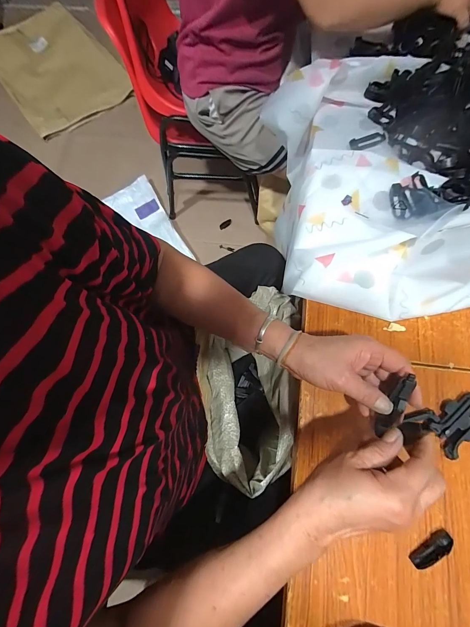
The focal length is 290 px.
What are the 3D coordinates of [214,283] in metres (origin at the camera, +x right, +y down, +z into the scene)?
(-0.026, -0.036, 0.372)

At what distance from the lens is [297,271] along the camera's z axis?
0.458m

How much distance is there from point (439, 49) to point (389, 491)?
0.683 meters

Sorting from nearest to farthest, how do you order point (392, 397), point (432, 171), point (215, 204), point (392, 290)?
point (392, 397) < point (392, 290) < point (432, 171) < point (215, 204)

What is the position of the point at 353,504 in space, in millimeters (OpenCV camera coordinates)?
(97, 157, 230)

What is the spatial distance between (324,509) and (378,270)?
13.27 inches

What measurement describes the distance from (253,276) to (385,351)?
0.379m

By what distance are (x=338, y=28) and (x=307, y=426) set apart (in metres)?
0.662

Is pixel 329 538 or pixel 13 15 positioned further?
pixel 13 15

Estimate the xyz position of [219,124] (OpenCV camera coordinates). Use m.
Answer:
(-0.036, -0.433, 0.698)

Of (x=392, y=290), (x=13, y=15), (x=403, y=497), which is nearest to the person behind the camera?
(x=403, y=497)

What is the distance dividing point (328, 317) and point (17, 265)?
36.5cm

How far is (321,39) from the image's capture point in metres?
0.579

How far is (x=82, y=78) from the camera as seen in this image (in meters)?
1.382

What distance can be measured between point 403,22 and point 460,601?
87.5 centimetres

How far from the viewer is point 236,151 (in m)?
0.751

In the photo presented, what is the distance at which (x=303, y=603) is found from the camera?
313 mm

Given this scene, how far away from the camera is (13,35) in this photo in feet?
4.586

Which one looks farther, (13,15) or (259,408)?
(13,15)

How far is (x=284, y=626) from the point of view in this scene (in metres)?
0.308

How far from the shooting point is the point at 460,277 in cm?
37.2

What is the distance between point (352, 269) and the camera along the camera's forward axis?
43.6 cm

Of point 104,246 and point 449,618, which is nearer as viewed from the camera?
point 104,246
